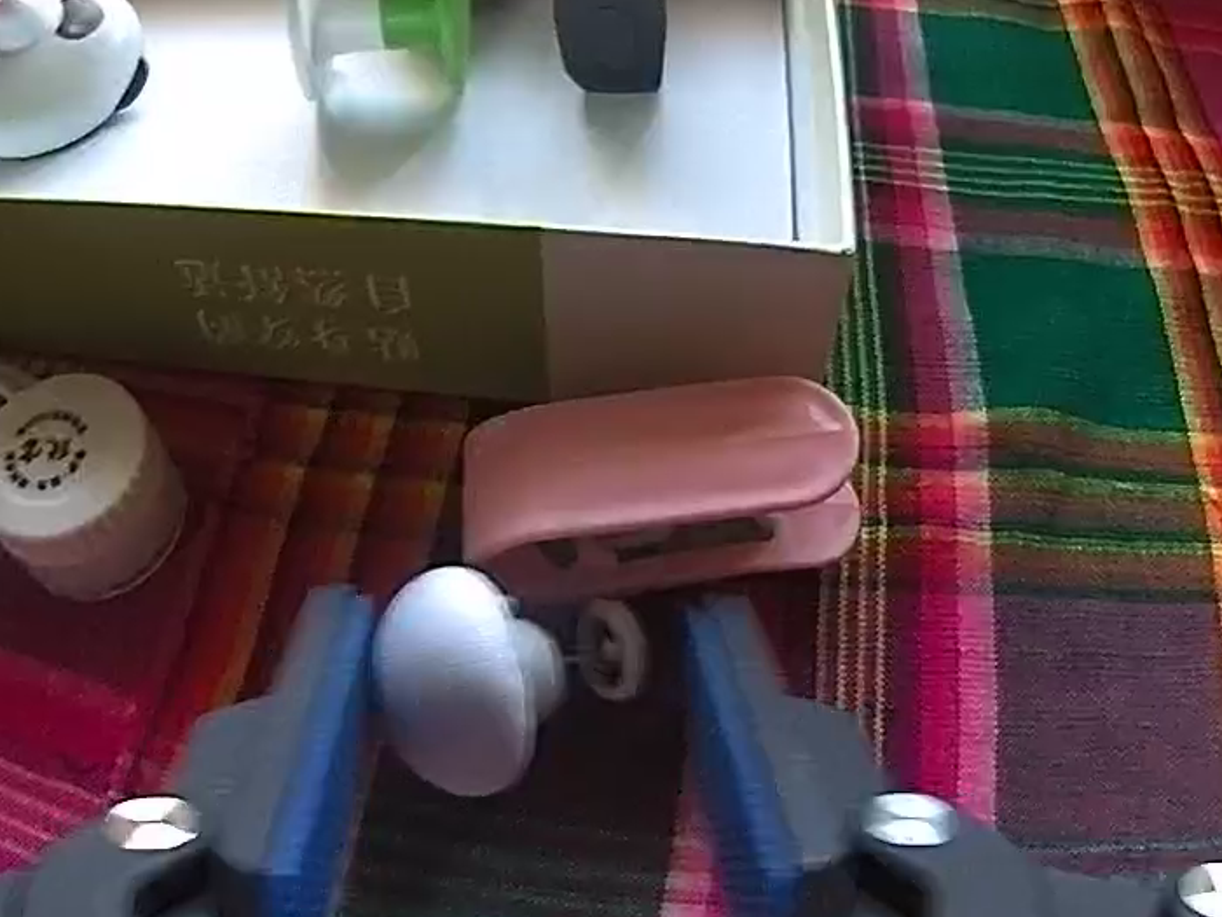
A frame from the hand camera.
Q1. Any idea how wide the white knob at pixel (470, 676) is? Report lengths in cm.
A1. 2.1

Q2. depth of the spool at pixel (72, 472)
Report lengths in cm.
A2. 13.2

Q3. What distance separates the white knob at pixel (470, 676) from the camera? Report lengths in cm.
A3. 10.6

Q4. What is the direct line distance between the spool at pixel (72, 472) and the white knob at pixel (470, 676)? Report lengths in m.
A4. 0.062

